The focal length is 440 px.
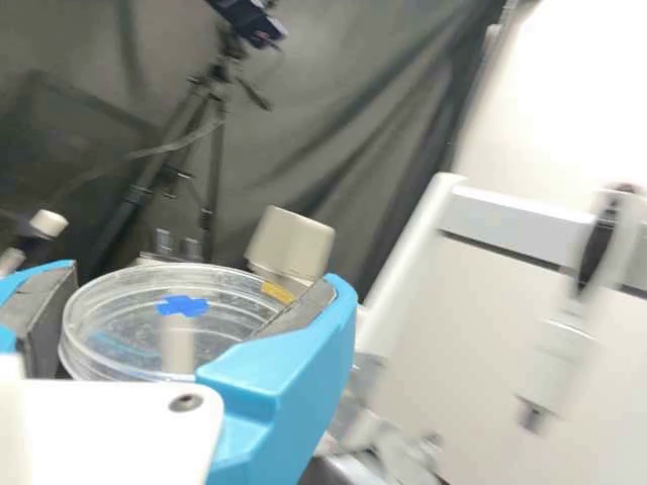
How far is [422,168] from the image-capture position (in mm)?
1266

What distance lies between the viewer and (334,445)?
38.7cm

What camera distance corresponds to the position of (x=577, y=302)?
0.330 metres

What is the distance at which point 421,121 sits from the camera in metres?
1.274

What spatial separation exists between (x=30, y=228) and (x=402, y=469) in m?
0.421

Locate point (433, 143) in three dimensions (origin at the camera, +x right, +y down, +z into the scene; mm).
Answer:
(303, -283, 1270)

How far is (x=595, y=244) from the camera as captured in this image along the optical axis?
13.43 inches

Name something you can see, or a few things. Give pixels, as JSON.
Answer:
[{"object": "petri dish", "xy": [181, 305]}, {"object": "recessed screw", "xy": [185, 402]}]

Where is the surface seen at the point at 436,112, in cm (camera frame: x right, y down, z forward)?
(31.4, -37.6, 128.0)

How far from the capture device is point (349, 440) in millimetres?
391

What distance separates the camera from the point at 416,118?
1.272 m

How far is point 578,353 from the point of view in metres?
0.305
